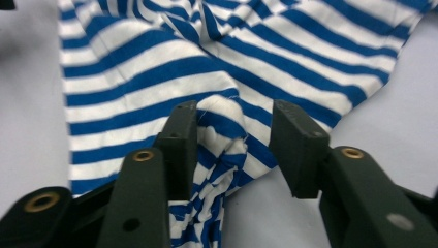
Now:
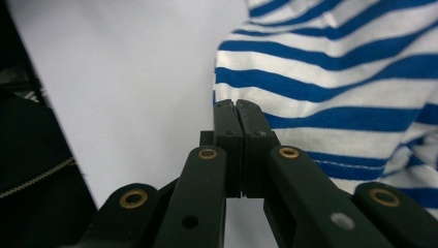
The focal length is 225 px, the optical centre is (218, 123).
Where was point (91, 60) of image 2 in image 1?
out of view
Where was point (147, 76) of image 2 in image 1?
[33, 168]
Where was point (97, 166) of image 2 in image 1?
out of view
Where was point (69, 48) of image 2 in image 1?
out of view
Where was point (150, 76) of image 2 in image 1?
[36, 168]
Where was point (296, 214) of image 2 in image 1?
on the gripper
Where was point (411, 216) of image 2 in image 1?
on the gripper
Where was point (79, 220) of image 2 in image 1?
out of view
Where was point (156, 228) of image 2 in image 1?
on the gripper
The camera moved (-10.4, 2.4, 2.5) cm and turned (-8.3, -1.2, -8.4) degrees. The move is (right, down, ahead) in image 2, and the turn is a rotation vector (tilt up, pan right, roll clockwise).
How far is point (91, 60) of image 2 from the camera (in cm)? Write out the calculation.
In image 1: out of view, so can't triangulate
Depth ≈ 19.9 cm
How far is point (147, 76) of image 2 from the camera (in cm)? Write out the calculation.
In image 1: (33, 168)
Lens distortion: small
Corrected for the turn = (33, 168) rotated by (8.3, 1.2, 8.4) degrees = (40, 108)
Disparity in x = 40 - 147 = -107 px
Pixels from centre = 40 - 218 = -178 px
Depth = (focal length · move right - pixels from centre · move ahead) / disparity = (225 · (-10.4) - (-178) · 2.5) / (-107) = (-2340 - (-445)) / (-107) = -1895 / (-107) = 17.7 cm
